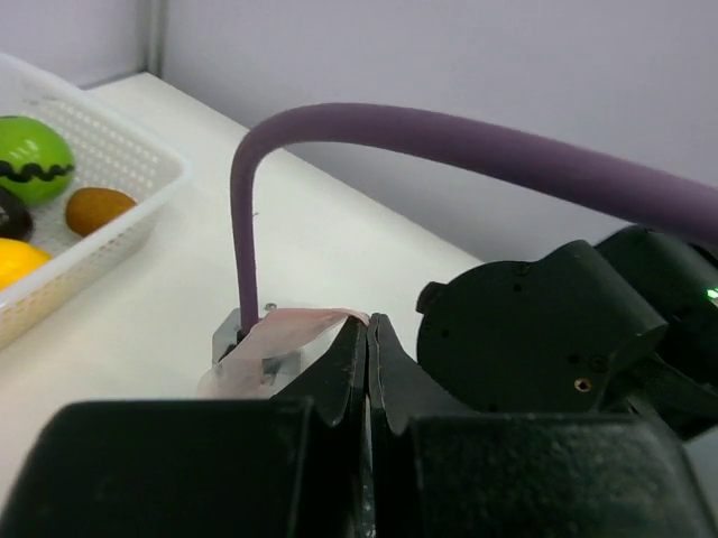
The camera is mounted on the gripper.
Seen from the camera, the spot at pixel (226, 191) lies at a depth of 57.7 cm.
The estimated depth of the spot at pixel (631, 189) from the camera is 6.2 cm.
From the viewpoint of this photo, the spot at pixel (537, 360) is 12.5 cm away.
Out of the spot at pixel (683, 26) and the spot at pixel (386, 392), the one further from the camera is the spot at pixel (683, 26).
In this image, the spot at pixel (462, 355) is behind the spot at pixel (598, 184) by roughly 7.2 cm.
The Euclidean distance from the spot at pixel (462, 355) to the spot at pixel (683, 26) measures 54.9 cm.
In the real scene, the spot at pixel (537, 360) and the spot at pixel (598, 184) are separated by 7.5 cm, point to point.
